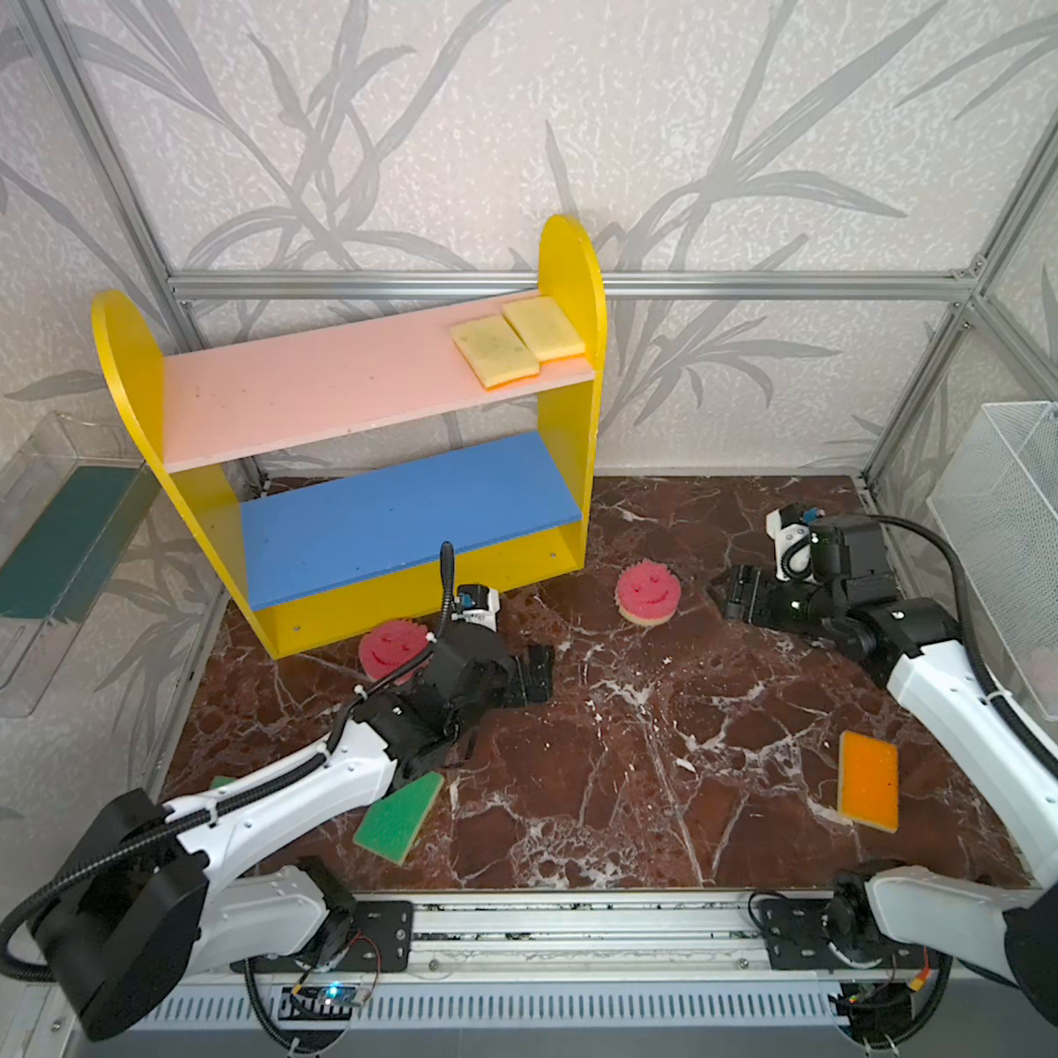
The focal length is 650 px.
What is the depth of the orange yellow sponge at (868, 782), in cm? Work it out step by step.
Edge pixels: (836, 782), (901, 782)
Physical size ≈ 8.2 cm
Size in pixels = 901 − 836 = 65 px
Depth = focal length × physical size ÷ size in pixels = 650 × 8.2 ÷ 65 = 82.0 cm
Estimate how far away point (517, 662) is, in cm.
73.3
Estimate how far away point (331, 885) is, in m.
0.666
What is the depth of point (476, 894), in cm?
79.3
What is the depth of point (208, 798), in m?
0.469
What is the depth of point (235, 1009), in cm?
71.1
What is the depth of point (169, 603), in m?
1.009
